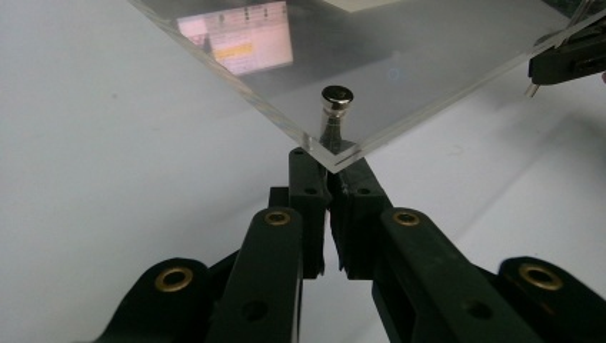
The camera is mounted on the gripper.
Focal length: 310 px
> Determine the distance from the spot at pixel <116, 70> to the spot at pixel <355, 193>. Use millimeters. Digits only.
170
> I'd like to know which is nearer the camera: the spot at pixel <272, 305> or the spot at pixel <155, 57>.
spot at pixel <272, 305>
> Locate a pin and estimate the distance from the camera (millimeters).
<336, 97>, 94 millimetres
